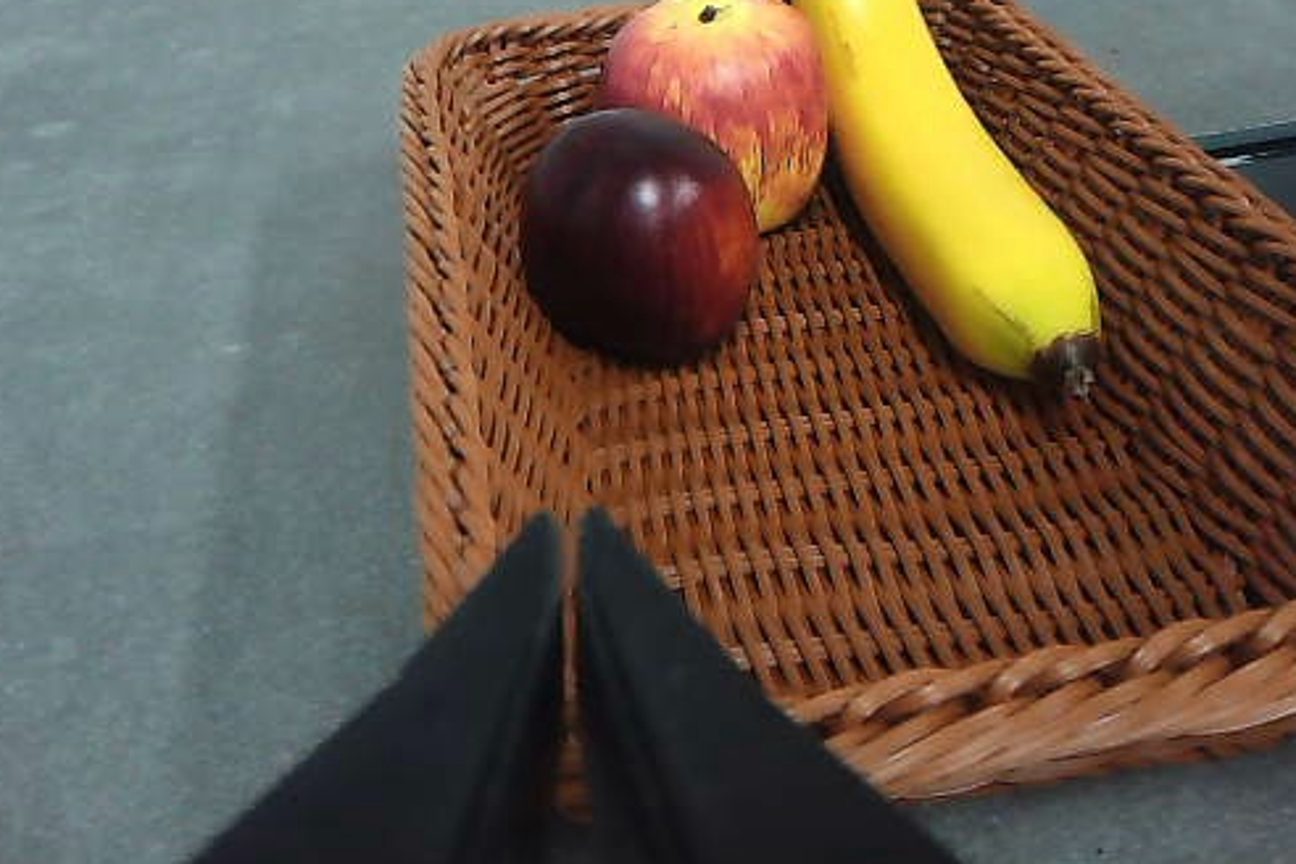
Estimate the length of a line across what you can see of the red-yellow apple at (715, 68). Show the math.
True span ≈ 7.0 cm
Opposite edges: (643, 10), (824, 157)
Apparent span = √((824 − 643)² + (157 − 10)²) = 233 px
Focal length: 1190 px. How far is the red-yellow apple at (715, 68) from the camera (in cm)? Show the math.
Distance = focal length × true span ÷ apparent span = 1190 × 7.0 ÷ 233 = 35.8 cm
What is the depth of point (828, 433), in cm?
29.8
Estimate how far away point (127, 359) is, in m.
0.36
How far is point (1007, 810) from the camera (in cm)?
22.1
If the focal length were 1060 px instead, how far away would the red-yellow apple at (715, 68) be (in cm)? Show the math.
Distance = focal length × true span ÷ apparent span = 1060 × 7.0 ÷ 233 = 31.8 cm
